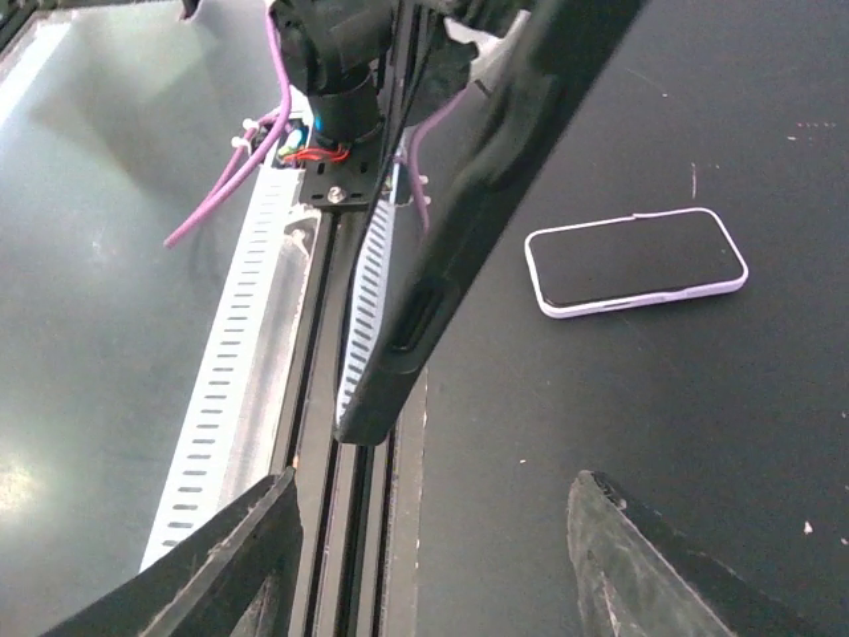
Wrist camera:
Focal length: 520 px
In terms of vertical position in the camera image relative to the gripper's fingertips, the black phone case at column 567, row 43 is further up.
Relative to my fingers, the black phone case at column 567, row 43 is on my right.
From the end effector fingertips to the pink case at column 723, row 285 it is 349 mm.
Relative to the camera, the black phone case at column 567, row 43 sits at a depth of 67 mm.
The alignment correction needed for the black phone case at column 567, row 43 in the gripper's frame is 16 mm right and 75 mm up.
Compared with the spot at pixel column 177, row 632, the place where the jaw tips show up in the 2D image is higher.
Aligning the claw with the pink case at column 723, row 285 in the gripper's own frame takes 208 mm right and 66 mm down.
